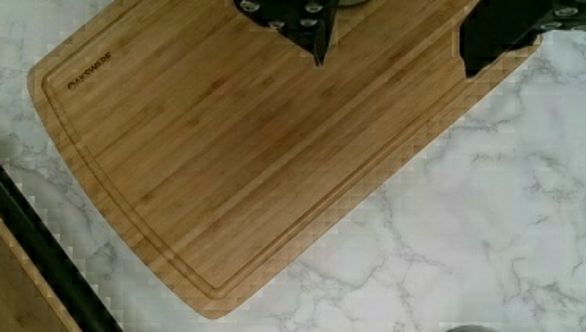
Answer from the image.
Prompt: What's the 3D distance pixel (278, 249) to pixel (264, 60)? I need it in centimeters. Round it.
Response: Between pixel (278, 249) and pixel (264, 60), the distance is 17 cm.

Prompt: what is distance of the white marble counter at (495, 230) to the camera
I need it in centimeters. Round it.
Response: From the lens, the white marble counter at (495, 230) is about 44 cm away.

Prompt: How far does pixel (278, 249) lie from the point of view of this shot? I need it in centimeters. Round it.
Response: Measured from the camera, pixel (278, 249) is 43 cm away.

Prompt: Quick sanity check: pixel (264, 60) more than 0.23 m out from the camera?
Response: yes

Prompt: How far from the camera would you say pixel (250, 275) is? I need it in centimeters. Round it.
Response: The z-distance from the camera to pixel (250, 275) is 42 cm.

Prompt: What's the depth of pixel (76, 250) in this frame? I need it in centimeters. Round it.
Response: Measured from the camera, pixel (76, 250) is 45 cm away.

